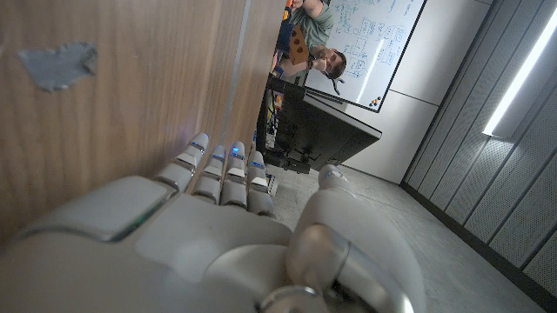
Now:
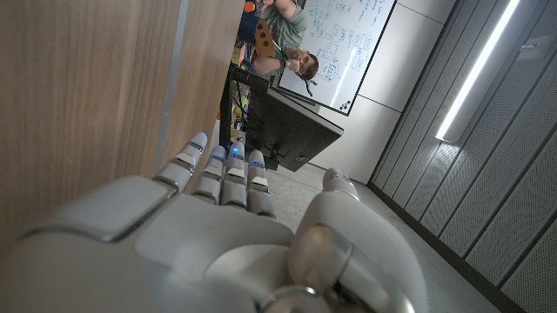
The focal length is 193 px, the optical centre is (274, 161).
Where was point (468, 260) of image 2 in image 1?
[527, 271]
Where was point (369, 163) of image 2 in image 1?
[402, 161]
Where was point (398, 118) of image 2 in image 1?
[435, 113]
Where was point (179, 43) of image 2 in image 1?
[236, 68]
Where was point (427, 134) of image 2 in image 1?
[472, 129]
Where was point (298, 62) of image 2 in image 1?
[324, 61]
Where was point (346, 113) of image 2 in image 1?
[376, 110]
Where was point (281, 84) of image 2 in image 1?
[306, 84]
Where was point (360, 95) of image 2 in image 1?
[392, 90]
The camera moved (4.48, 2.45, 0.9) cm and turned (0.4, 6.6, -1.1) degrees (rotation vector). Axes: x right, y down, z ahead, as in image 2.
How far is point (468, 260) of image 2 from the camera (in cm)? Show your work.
Match in image 1: (527, 271)
Lens distortion: small, but non-square pixels can throw off triangulation
Depth ≈ 120.8 cm
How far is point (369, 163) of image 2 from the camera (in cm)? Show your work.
Match in image 1: (402, 161)
Lens distortion: small
Corrected for the turn = (402, 161) rotated by (-0.4, -6.6, 1.1) degrees = (372, 164)
Parallax in x = 372 − 369 = 3 px, too small to triangulate
Depth ≈ 239.1 cm
